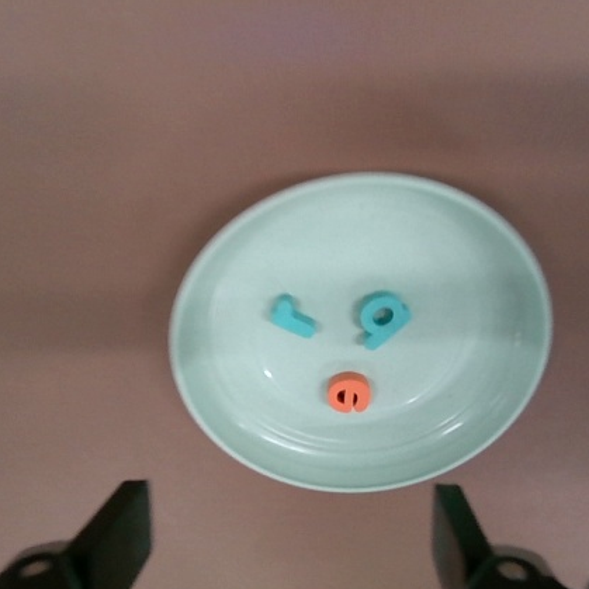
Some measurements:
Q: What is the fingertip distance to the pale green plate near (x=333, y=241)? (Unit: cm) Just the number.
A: 14.5
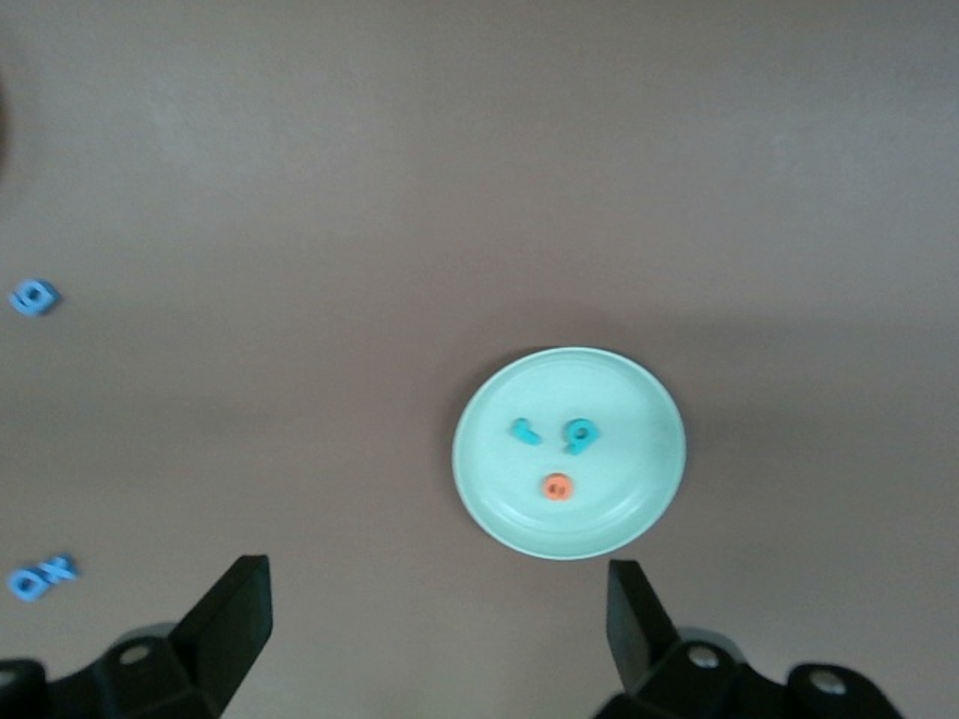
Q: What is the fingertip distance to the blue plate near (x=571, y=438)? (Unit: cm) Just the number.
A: 35.6
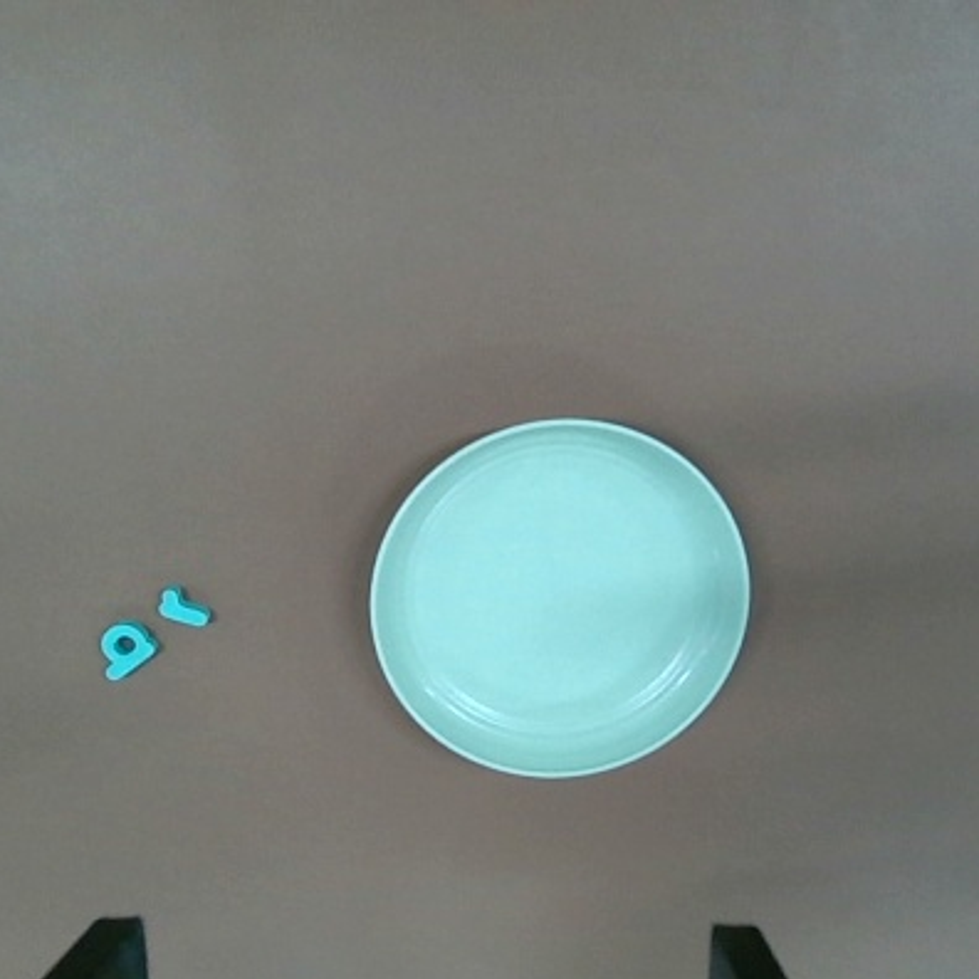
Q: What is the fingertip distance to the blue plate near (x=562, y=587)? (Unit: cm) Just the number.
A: 36.3
